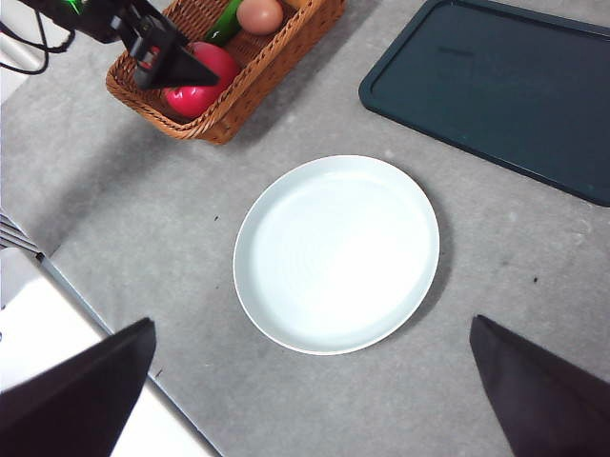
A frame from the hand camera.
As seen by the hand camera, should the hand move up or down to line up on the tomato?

up

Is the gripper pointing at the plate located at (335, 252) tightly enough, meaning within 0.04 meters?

no

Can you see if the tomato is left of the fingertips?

yes

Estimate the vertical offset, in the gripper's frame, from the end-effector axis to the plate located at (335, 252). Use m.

down 0.088

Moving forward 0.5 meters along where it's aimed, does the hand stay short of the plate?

no

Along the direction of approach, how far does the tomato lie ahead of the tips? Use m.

0.369

